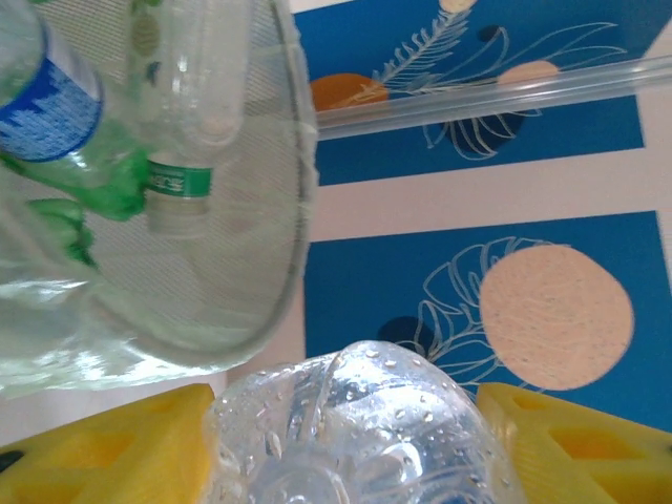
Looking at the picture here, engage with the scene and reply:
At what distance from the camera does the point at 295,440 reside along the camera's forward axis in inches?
3.24

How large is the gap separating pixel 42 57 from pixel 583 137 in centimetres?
78.9

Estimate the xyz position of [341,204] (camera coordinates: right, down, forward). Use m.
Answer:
(0.010, -0.091, 0.801)

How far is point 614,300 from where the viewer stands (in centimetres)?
66.8

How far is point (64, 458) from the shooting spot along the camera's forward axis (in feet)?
0.212

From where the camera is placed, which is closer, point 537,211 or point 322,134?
point 537,211

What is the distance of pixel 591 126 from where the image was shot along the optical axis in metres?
0.713

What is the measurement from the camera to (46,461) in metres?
0.062

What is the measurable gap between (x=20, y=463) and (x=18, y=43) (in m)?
0.156

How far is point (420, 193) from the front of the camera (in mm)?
770

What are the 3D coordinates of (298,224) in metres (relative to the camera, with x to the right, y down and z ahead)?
(-0.026, -0.019, 0.287)

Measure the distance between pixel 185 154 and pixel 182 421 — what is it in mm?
209

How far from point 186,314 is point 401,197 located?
0.600 metres

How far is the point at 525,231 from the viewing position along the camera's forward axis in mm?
717

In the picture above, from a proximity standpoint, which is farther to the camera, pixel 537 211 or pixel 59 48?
pixel 537 211

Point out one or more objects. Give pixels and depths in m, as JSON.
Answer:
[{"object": "bottle", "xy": [347, 420], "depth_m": 0.084}]

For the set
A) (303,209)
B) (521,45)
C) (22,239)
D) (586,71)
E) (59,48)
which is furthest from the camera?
(586,71)

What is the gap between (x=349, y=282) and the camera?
76.8cm
